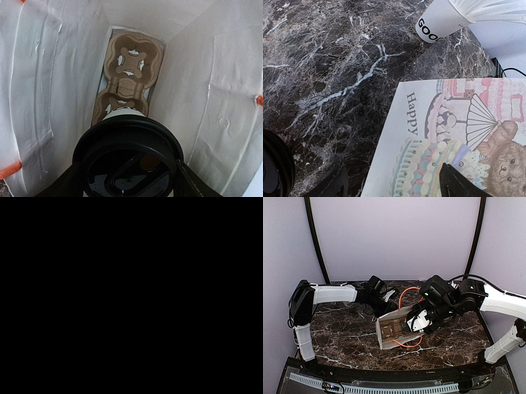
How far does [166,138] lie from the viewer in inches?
3.73

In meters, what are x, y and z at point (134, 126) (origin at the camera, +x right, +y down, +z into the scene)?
(0.004, 0.019, 0.091)

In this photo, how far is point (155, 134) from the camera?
0.09m

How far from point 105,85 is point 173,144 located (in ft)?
0.76

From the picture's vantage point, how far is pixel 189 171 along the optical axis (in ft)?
0.25

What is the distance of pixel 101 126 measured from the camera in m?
0.09

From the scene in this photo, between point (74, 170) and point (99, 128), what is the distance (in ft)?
0.11

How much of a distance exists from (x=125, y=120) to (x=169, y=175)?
0.157ft

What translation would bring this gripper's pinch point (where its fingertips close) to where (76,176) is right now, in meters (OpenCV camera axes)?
(-0.035, 0.001, -0.012)

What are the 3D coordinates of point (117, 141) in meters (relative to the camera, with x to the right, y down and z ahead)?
(-0.006, 0.025, 0.078)

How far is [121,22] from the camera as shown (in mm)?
285

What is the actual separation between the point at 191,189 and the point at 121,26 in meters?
0.32

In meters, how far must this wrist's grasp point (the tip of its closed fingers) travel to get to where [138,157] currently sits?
0.02

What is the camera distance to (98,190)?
0.281 ft

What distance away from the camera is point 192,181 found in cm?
6.5

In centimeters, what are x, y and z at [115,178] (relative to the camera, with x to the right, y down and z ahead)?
(-0.8, 5.5, 8.7)

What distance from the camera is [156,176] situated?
0.09 m

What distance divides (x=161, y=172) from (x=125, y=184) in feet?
0.09

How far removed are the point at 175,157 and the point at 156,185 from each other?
0.085 ft

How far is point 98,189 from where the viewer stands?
8.6 cm
